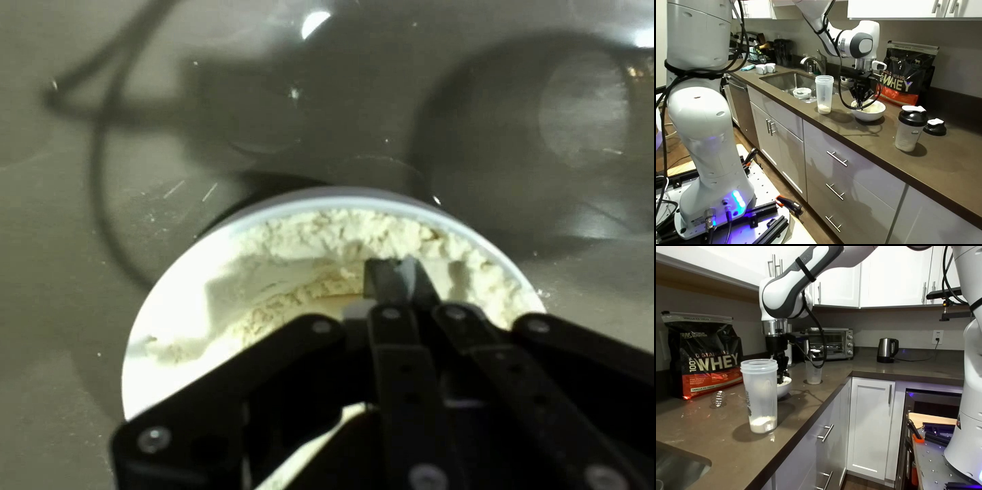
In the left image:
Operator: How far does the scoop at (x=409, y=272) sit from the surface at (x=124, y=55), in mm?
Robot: about 156 mm
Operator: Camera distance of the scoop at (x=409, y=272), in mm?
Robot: about 159 mm
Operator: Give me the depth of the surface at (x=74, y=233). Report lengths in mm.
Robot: about 239 mm
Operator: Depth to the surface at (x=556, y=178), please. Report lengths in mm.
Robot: about 236 mm
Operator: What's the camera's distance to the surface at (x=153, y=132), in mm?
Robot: about 225 mm
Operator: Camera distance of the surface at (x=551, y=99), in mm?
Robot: about 226 mm
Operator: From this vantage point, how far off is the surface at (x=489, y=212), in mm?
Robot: about 240 mm
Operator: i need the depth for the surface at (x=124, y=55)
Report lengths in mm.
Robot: about 215 mm
